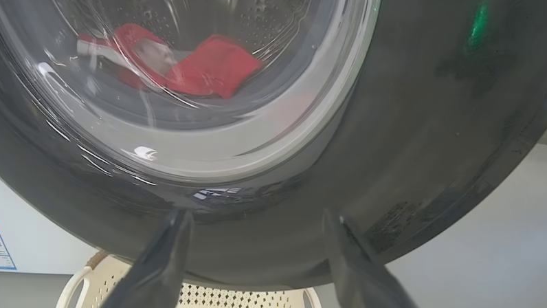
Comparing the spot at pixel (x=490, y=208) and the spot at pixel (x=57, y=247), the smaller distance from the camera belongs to the spot at pixel (x=57, y=247).
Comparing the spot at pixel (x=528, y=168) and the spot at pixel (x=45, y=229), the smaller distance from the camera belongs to the spot at pixel (x=45, y=229).
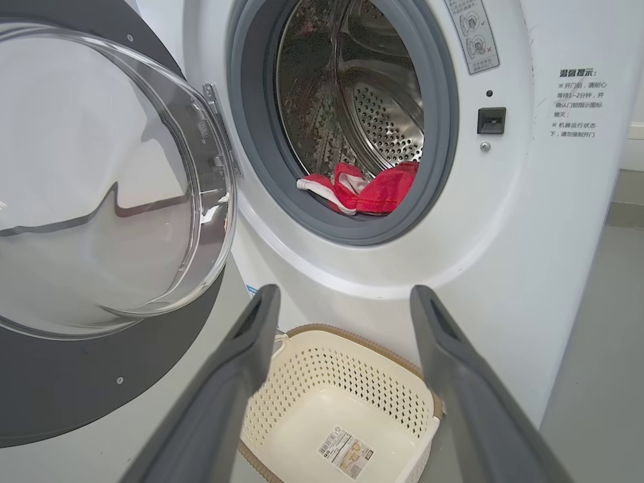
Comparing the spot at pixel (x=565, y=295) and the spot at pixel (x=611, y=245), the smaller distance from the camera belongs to the spot at pixel (x=565, y=295).
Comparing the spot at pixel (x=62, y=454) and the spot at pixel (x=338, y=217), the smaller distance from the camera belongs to the spot at pixel (x=338, y=217).
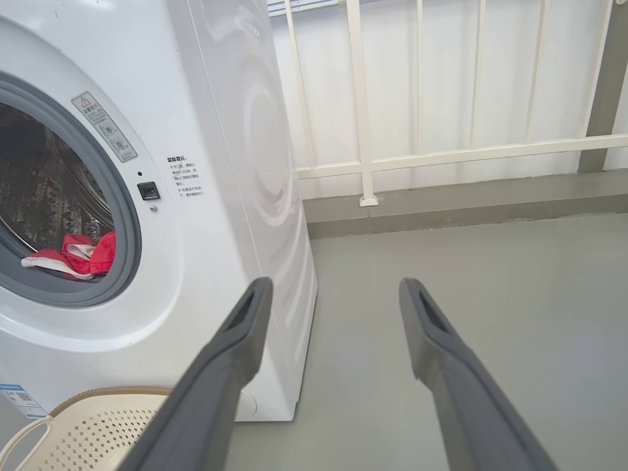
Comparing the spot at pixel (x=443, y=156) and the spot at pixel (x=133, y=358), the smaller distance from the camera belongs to the spot at pixel (x=133, y=358).
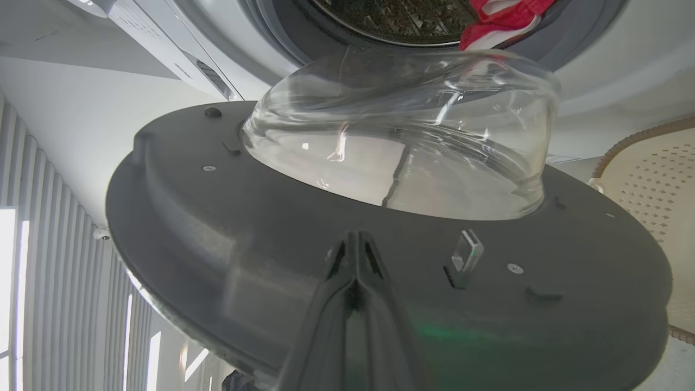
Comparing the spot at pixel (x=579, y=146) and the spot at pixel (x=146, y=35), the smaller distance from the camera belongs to the spot at pixel (x=146, y=35).
